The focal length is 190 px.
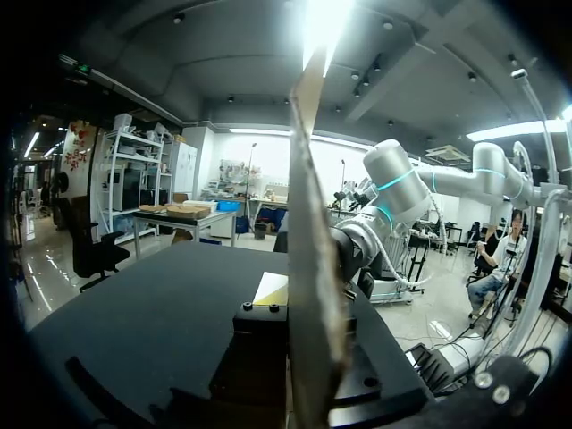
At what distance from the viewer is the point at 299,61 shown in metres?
2.319

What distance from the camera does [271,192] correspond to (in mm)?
4724

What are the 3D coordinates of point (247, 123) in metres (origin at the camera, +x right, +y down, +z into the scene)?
(-1.156, -2.382, 4.070)

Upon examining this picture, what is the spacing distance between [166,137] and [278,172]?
2.890 meters

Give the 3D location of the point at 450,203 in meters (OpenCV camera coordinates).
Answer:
(4.577, -0.513, 4.070)

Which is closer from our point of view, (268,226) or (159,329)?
(159,329)

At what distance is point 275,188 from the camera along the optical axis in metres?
4.727

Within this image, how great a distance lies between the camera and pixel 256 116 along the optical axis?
159.75 inches

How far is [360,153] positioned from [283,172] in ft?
7.394

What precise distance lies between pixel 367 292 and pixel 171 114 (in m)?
4.865

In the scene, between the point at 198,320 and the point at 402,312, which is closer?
the point at 198,320

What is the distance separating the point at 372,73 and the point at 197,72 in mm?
3246

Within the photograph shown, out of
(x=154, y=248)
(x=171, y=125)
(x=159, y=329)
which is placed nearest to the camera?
(x=159, y=329)

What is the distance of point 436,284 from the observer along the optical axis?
208.1cm

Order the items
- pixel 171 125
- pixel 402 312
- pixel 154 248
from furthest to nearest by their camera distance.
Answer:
pixel 171 125 → pixel 154 248 → pixel 402 312

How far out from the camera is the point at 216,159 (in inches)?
180.59

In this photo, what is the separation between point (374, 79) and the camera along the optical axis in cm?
219.6

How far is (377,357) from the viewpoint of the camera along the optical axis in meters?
0.234

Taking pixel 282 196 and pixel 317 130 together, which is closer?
pixel 317 130

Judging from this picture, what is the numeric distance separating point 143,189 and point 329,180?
4.291m

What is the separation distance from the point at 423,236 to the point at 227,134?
4.996 metres

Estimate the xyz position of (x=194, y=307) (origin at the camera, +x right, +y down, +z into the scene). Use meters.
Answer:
(-0.211, 0.182, 0.326)

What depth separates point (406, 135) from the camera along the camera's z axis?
4217 millimetres
